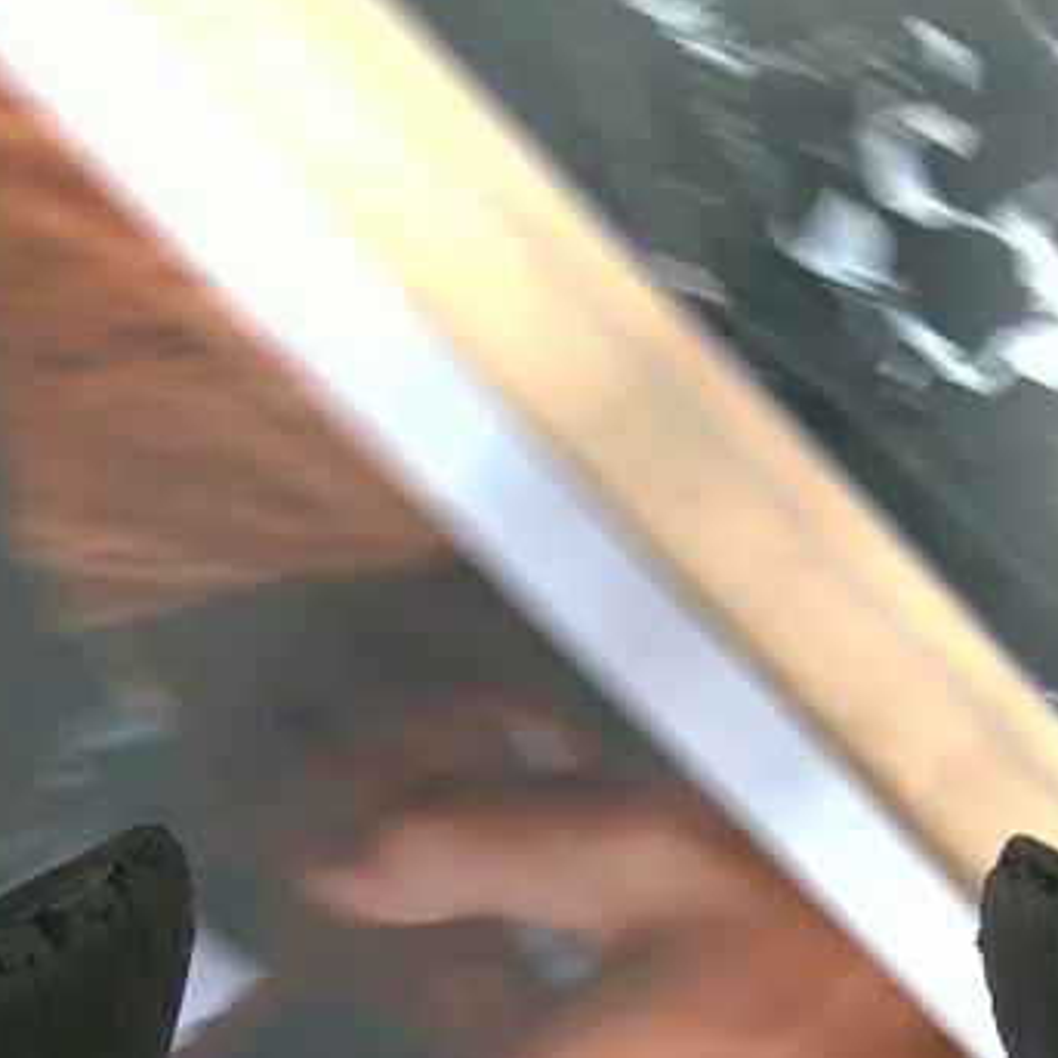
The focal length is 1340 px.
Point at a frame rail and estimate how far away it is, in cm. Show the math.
Pixel: (677, 464)
Opposite edges: (467, 550), (693, 327)
Span in pixels = √((693 - 467)² + (550 - 327)²) = 317 px
True span ≈ 4.2 cm
Depth = focal length · true span / span in pixels = 1340 · 4.2 / 317 = 17.8 cm
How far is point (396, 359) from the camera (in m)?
0.172
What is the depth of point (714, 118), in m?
0.160
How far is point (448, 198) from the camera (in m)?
0.164
